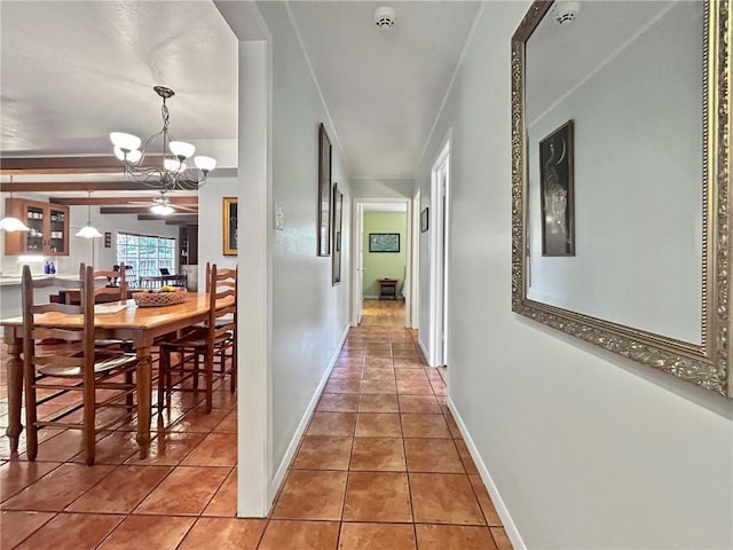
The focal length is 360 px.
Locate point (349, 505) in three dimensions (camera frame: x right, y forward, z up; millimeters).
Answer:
(-74, 1594, -1023)

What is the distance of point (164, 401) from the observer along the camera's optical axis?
108 inches

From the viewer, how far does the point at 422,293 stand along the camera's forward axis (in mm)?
4344

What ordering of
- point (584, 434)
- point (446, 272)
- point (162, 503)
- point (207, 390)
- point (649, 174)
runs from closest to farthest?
point (649, 174)
point (584, 434)
point (162, 503)
point (207, 390)
point (446, 272)

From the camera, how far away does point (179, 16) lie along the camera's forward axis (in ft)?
6.41

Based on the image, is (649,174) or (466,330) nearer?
(649,174)

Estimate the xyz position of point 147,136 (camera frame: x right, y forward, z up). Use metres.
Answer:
(-2.38, 3.91, 1.50)

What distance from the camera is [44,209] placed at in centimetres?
600

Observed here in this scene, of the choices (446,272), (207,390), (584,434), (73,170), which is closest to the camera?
(584,434)

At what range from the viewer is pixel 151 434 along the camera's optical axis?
7.36 feet

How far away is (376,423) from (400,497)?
0.76 metres

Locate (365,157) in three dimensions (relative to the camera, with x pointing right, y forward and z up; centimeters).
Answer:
(-1, 459, 150)

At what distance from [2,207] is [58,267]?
1279 mm

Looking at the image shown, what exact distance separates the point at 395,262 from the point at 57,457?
8305mm

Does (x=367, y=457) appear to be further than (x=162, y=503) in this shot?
Yes

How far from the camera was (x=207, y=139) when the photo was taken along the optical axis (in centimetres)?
408

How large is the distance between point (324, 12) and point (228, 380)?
9.58 ft

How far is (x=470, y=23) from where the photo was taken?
1.95m

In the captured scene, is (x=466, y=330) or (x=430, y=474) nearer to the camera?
(x=430, y=474)

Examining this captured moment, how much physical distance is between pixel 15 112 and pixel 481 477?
4675mm

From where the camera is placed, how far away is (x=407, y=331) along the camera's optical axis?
5500 millimetres

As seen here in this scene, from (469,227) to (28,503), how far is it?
2.53m

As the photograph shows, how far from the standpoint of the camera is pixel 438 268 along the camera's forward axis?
3680 millimetres
